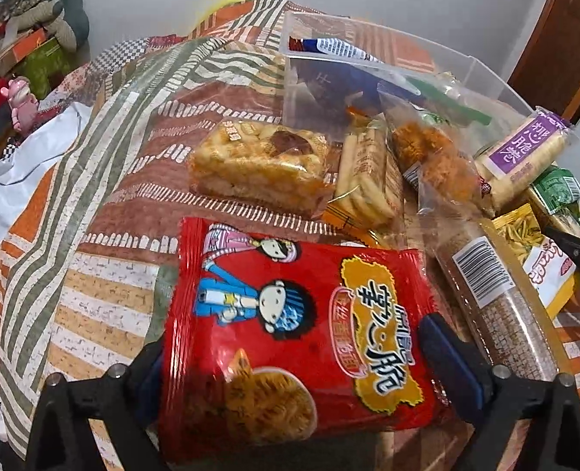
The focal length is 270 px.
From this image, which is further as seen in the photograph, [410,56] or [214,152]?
[410,56]

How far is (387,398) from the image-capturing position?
0.073 m

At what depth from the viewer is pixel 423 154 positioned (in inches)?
5.36

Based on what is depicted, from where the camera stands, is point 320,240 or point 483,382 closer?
point 483,382

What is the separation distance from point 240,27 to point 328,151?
0.494 m

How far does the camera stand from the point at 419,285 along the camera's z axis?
4.21 inches

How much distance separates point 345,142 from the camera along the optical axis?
155mm

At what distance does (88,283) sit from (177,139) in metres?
0.126

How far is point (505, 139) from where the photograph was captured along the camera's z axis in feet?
0.496

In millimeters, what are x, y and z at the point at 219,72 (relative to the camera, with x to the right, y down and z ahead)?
(-81, -179, 246)

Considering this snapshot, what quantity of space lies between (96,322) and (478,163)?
27.9 cm

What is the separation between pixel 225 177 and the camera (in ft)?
0.461

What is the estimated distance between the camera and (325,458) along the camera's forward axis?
0.240ft

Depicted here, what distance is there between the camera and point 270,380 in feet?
0.224

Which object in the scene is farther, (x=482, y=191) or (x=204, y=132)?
(x=204, y=132)

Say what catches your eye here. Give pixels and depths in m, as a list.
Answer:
- red snack packet [292, 318]: 0.081 m
- orange fried-snack bag [435, 162]: 0.131 m
- long brown pack [496, 305]: 0.089 m
- crumb cake [263, 162]: 0.134 m
- purple roll [526, 150]: 0.133 m
- yellow bag [526, 241]: 0.123 m

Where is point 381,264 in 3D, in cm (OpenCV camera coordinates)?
(3.9, 1.2, 10.9)

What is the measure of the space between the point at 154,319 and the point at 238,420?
0.235ft
